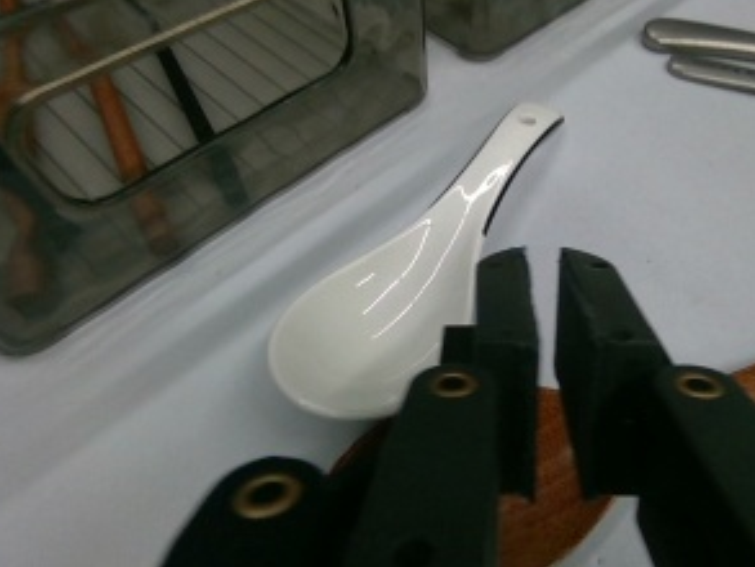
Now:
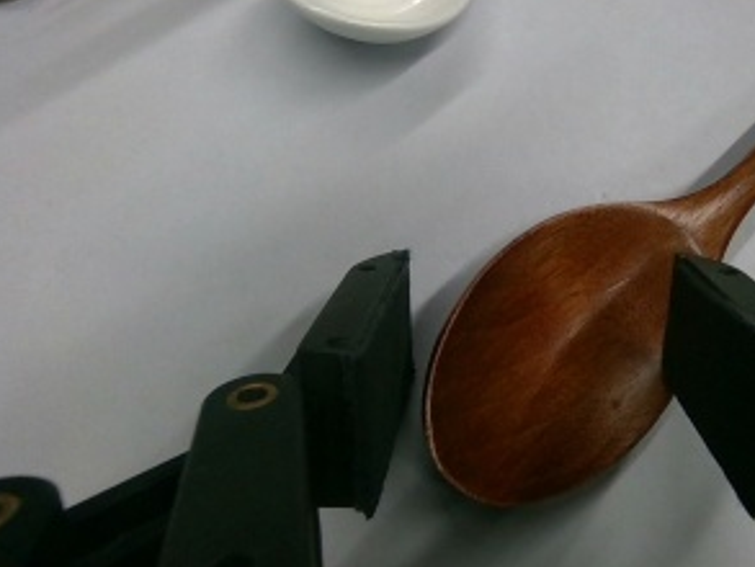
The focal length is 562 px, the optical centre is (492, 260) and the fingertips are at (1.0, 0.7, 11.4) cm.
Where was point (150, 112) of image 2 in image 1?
[145, 477]
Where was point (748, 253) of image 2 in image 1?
out of view
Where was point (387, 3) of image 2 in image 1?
[384, 368]
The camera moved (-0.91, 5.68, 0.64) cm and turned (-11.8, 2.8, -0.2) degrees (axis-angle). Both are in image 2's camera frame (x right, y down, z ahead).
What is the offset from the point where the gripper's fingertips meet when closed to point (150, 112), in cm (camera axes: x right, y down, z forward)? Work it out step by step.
In image 1: (145, 477)
Lens distortion: small
Without the rotation = (145, 477) rotated by (11.8, -2.8, 0.2) degrees = (126, 356)
Shift in y = 356 − 112 = 244 px
Pixels from centre = 356 − 260 = 96 px
Depth = (focal length × move down − pixels from centre × move ahead) ÷ shift = (562 × 5.68 − 96 × 0.64) ÷ 244 = (3192.16 − 61.44) ÷ 244 = 3130.72 ÷ 244 = 12.8 cm
Right of the camera = (x − centre x) × depth ÷ focal length = (150 − 492) × 12.8 ÷ 562 = -7.8 cm
Down from the camera = (y − centre y) × depth ÷ focal length = (112 − 260) × 12.8 ÷ 562 = -3.4 cm
Offset = (right, down, depth) − fingertips = (-7.8, -3.4, 12.8) − (1.0, 0.7, 11.4) = (-8.8, -4.1, 1.4) cm
Is that point where the fingertips would close? no
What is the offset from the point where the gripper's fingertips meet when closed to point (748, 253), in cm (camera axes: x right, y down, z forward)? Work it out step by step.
In image 1: out of view, so can't triangulate
Depth ≈ 12.3 cm
Right of the camera = (x − centre x) × depth ÷ focal length = (748 − 492) × 12.3 ÷ 562 = 5.6 cm
Down from the camera = (y − centre y) × depth ÷ focal length = (253 − 260) × 12.3 ÷ 562 = -0.2 cm
Offset = (right, down, depth) − fingertips = (5.6, -0.2, 12.3) − (1.0, 0.7, 11.4) = (4.6, -0.9, 0.9) cm
Is that point where the fingertips would close? maybe
